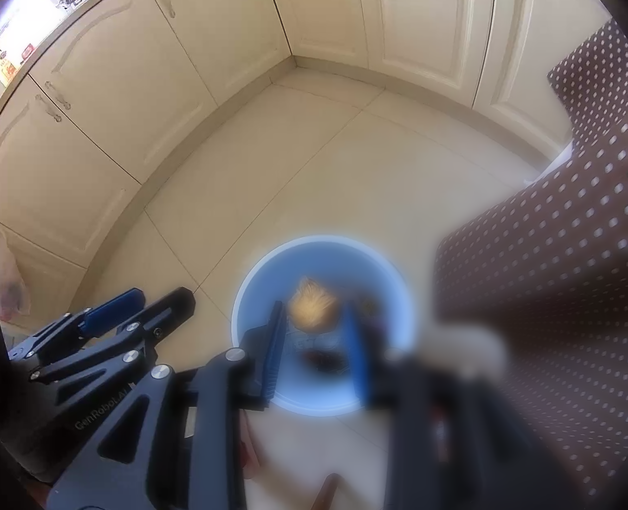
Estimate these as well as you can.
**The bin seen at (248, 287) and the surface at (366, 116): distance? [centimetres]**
69.5 centimetres.

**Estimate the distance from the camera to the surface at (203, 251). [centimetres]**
68.1 centimetres.

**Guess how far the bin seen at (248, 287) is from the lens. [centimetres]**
34.1 centimetres.

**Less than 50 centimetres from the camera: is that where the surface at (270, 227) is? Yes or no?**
No.

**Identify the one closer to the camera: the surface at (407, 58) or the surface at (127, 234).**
The surface at (407, 58).

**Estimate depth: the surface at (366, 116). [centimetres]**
73.4 centimetres.

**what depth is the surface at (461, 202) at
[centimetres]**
57.5 centimetres.

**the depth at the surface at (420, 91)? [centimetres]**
67.1 centimetres.

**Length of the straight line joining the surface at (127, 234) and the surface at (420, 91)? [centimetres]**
121.6 centimetres.

